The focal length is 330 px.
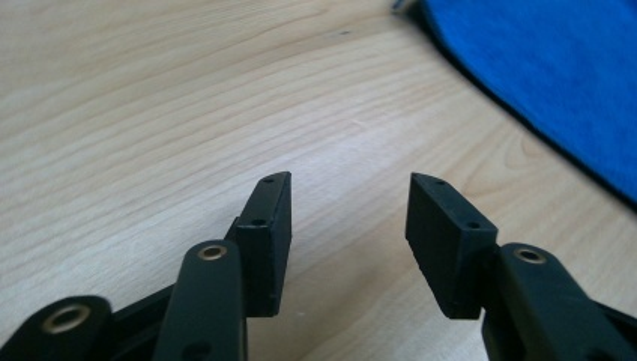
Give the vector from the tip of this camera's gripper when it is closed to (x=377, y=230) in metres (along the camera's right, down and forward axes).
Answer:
(0.016, 0.014, 0.026)

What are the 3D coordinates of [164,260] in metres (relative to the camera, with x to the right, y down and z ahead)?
(-0.054, 0.028, 0.114)

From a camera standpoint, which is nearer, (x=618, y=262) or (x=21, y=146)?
(x=21, y=146)

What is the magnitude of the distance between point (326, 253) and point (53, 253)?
0.094 m

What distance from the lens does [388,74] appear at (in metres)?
0.184

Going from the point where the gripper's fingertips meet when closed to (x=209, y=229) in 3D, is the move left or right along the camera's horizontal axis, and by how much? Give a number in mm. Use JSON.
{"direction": "left", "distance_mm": 51}

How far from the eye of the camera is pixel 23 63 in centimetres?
13.2

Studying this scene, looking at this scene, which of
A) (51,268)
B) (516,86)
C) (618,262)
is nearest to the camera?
(51,268)

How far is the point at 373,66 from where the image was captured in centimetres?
18.3

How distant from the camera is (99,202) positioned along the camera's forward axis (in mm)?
118

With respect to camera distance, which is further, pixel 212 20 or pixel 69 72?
pixel 212 20

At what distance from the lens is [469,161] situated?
0.557 ft

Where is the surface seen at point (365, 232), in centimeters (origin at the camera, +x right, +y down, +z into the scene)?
(2.0, 2.2, 13.8)

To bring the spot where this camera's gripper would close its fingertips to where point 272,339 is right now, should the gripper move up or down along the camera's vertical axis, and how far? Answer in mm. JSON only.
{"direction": "down", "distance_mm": 47}

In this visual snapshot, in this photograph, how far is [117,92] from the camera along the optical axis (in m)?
0.135

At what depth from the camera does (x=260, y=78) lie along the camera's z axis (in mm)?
158

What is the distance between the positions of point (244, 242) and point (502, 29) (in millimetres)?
246

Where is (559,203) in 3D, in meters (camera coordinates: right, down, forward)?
(0.127, 0.012, 0.171)

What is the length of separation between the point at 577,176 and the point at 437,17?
128 mm

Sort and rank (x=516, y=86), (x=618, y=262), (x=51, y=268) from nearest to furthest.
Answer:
(x=51, y=268) < (x=618, y=262) < (x=516, y=86)

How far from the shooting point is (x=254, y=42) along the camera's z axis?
0.552ft

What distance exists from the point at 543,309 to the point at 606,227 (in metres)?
0.162

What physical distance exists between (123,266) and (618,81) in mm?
324

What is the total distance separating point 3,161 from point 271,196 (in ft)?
0.341

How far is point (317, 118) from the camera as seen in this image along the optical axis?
0.510 ft

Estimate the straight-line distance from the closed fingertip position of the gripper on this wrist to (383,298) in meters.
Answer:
0.043

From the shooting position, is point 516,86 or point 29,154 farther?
point 516,86
